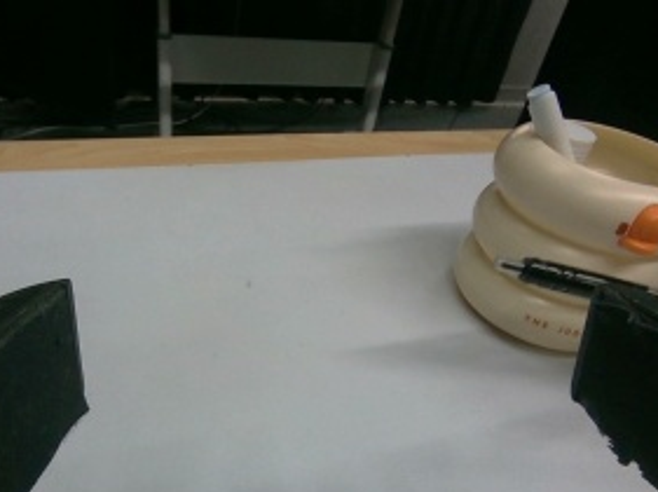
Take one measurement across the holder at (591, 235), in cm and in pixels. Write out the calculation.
Physical size ≈ 12.9 cm
Opposite edges: (525, 340), (630, 134)
Size in pixels = √((630 - 525)² + (340 - 134)²) = 231 px
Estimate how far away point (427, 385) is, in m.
0.25
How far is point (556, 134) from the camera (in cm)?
24.9
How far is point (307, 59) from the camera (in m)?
1.71
